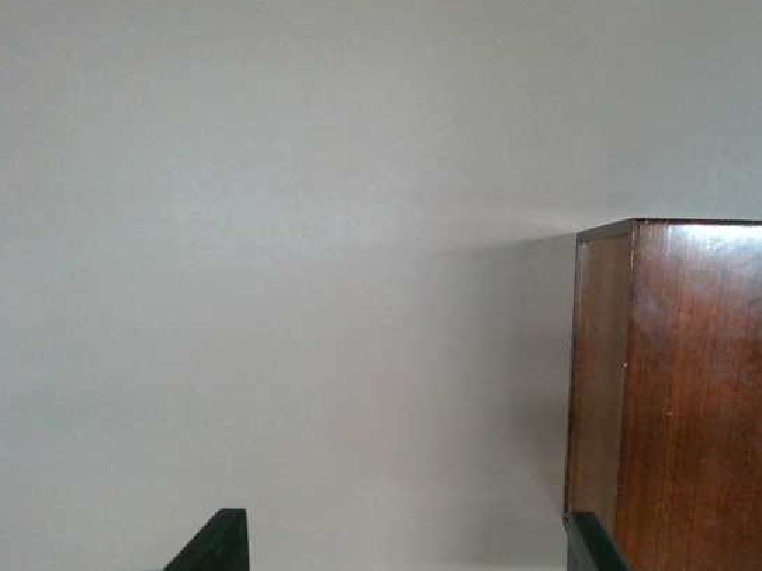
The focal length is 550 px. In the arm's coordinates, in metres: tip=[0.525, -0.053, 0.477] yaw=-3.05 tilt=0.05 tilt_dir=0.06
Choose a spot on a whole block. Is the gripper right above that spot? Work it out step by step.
Whole block: pixel (728, 405)
Going straight down, the gripper lands at: (452, 350)
Error right in the picture ≈ 0.223 m
Error up in the picture ≈ -0.022 m
Picture right, in the arm's axes = (cos(yaw), sin(yaw)) = (cos(-3.05), sin(-3.05)) = (-0.996, -0.091)
Picture up, in the arm's axes = (-sin(yaw), cos(yaw)) = (0.091, -0.996)
Move = error right · picture right + error up · picture up = 0.223 · (-0.996, -0.091) + (-0.022) · (0.091, -0.996) = (-0.224, 0.002) m
Goal = tip + move = (0.525, -0.053) + (-0.224, 0.002) = (0.301, -0.051) m
Distance to move = √((-0.224)² + 0.002²) = 0.224 m
Lined up (within 0.02 m)? 0.224 ≥ 0.02, so no
